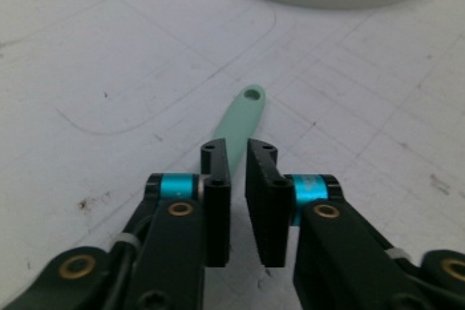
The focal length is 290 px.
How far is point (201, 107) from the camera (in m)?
0.142
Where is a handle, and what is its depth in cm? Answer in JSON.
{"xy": [239, 121], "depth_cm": 11.7}
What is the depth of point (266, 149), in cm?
9.4
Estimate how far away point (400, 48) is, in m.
0.166
